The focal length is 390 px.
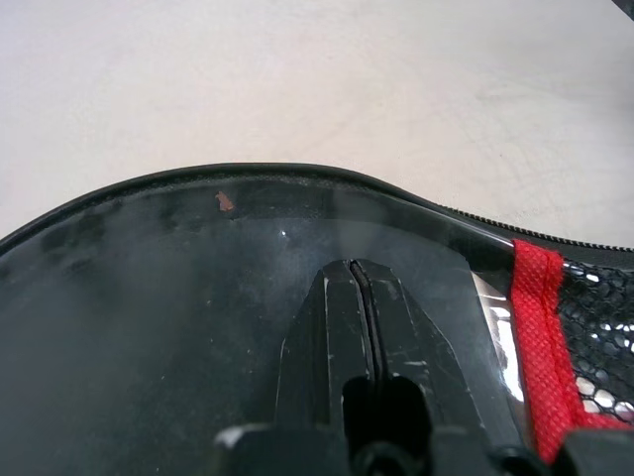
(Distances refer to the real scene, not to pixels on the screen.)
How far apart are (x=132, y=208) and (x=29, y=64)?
6.52 inches

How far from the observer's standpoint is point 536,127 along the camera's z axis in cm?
16.0

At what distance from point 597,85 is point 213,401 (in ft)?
0.665

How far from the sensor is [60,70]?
212mm

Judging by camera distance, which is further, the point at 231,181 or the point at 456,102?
the point at 456,102

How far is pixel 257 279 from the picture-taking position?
107 millimetres

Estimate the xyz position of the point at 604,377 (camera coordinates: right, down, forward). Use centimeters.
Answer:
(6.4, 3.1, 8.7)

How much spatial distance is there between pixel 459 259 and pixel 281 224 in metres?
0.051

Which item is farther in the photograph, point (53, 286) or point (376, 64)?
point (376, 64)

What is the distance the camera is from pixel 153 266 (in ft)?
0.368

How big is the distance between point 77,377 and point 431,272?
93 mm

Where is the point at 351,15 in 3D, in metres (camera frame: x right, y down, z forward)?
(0.020, -0.130, 0.225)

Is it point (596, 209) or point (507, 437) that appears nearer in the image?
point (507, 437)

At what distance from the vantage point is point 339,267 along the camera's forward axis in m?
0.096

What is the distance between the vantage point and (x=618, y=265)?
0.101m

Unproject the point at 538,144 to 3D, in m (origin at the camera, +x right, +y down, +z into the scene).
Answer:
(0.088, -0.038, 0.154)

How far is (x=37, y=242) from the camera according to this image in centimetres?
11.8

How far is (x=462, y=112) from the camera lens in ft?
0.552

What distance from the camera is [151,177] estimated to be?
128 millimetres

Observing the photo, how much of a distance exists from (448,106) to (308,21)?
0.106 meters

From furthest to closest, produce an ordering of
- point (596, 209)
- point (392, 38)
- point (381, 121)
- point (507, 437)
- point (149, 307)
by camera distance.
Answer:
point (392, 38) → point (381, 121) → point (596, 209) → point (149, 307) → point (507, 437)

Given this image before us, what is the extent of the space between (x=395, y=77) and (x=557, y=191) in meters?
0.090

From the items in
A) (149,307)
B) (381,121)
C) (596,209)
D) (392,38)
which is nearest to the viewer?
(149,307)
